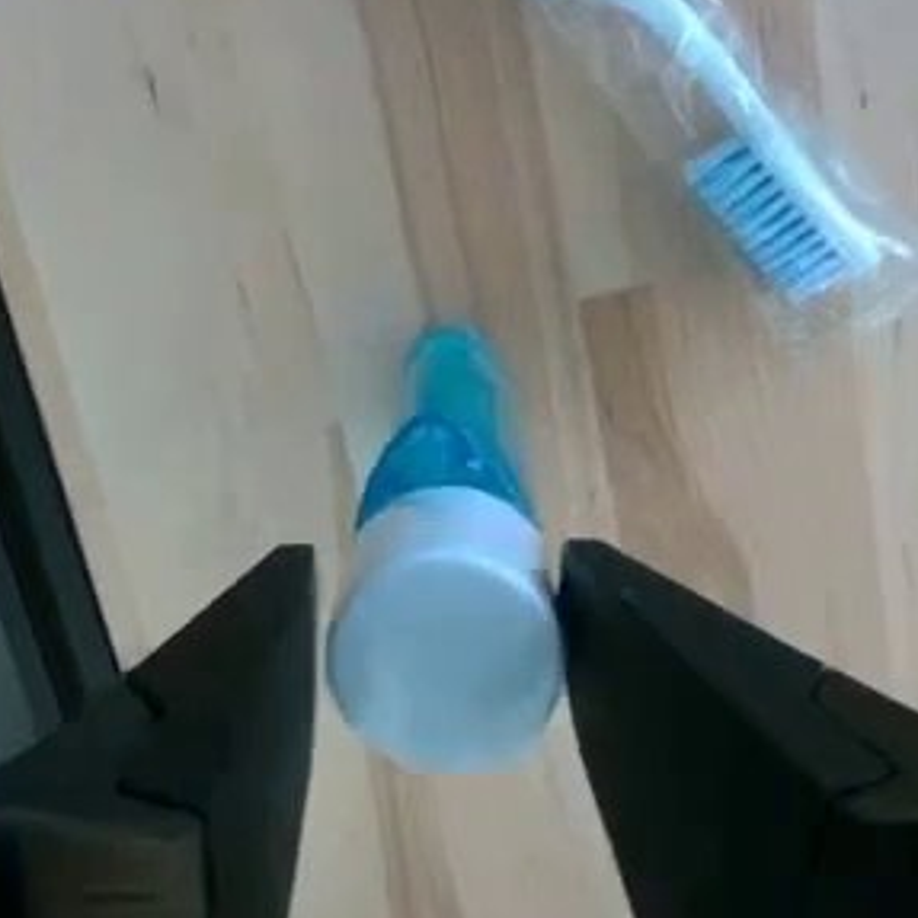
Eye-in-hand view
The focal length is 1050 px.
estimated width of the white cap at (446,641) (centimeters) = 2
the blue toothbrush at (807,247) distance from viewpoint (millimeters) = 164
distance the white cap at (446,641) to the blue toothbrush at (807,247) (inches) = 4
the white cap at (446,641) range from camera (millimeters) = 97
